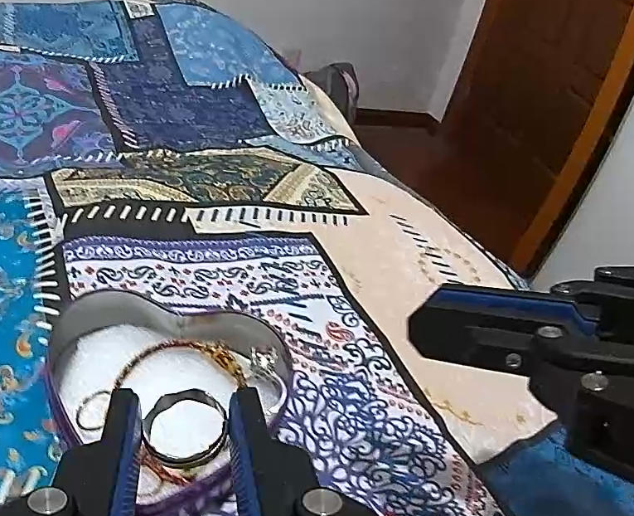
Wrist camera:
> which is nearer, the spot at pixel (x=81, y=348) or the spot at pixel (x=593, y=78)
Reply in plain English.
That would be the spot at pixel (x=81, y=348).
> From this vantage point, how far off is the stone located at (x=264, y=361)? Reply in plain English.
Maybe 0.209 metres.
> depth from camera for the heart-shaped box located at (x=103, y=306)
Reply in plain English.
Maybe 0.203 metres.
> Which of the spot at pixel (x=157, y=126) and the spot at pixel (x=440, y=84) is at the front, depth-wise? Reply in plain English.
Should be the spot at pixel (x=157, y=126).
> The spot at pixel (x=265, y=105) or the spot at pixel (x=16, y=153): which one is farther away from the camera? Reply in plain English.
The spot at pixel (x=265, y=105) is farther.
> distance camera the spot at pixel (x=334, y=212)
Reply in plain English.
Around 0.398 metres.
